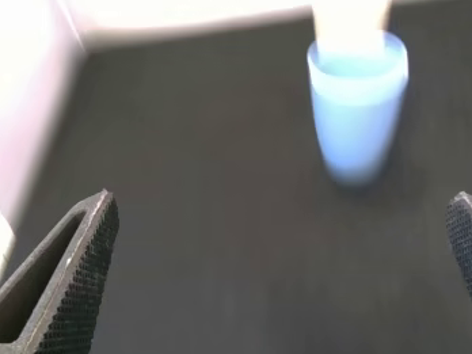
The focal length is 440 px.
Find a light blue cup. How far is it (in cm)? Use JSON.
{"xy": [368, 109], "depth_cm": 33.4}
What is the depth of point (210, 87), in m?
0.55
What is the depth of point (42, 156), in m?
0.52
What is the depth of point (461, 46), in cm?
51.3
